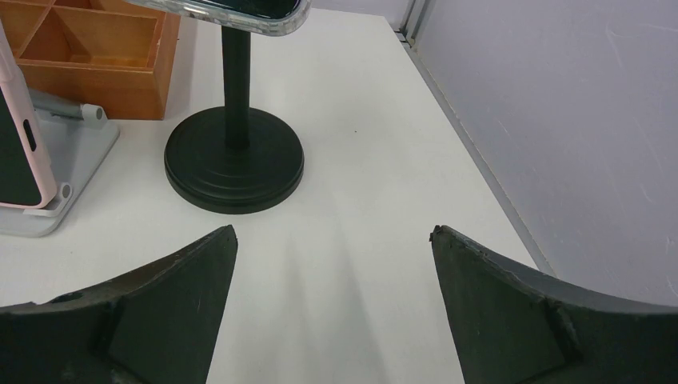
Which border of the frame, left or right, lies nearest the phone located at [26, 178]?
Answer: left
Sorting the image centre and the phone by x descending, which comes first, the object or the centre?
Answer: the centre
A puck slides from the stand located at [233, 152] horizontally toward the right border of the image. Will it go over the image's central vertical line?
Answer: yes
